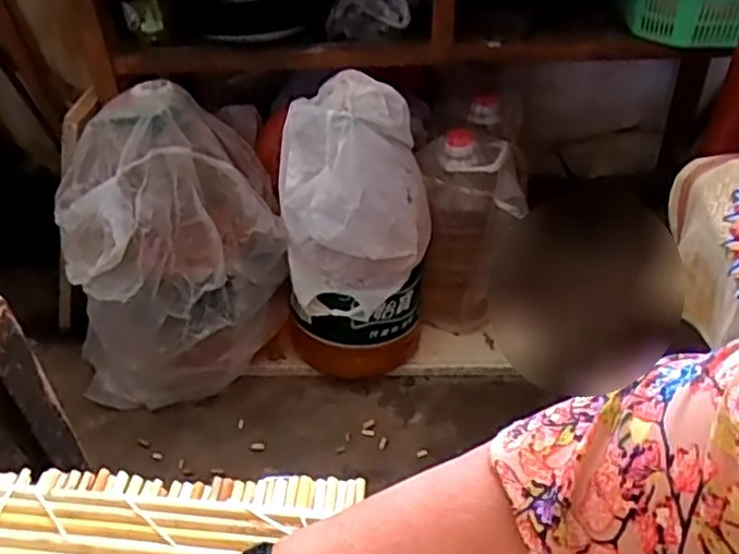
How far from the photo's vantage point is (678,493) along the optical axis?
231 mm

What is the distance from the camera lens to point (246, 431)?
3.578ft

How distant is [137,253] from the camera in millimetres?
938

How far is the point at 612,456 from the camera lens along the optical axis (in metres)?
0.255

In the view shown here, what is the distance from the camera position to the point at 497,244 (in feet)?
3.815

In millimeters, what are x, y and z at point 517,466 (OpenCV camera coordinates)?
(59, 76, 272)

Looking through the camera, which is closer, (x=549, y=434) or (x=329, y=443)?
(x=549, y=434)

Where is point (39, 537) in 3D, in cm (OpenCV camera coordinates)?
(-18.6, 14.7, 38.3)

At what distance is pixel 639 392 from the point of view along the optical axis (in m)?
0.267

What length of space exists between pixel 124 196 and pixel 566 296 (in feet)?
2.535

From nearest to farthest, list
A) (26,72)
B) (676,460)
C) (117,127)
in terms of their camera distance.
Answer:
1. (676,460)
2. (117,127)
3. (26,72)

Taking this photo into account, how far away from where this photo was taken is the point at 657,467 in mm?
239

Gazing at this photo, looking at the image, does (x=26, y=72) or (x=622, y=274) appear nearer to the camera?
(x=622, y=274)

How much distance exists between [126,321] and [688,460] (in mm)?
921

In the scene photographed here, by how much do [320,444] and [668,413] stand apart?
891 mm

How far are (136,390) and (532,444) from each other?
37.32 inches

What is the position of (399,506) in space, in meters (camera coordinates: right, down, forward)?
(0.012, 0.095, 0.280)

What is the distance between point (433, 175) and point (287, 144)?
28.9cm

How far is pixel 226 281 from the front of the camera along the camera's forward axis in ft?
3.300

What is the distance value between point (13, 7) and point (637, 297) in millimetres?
1397

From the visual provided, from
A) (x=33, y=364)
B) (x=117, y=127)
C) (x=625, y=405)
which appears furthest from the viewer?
(x=117, y=127)

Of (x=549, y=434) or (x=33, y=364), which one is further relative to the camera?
(x=33, y=364)

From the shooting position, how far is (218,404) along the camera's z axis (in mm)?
1135
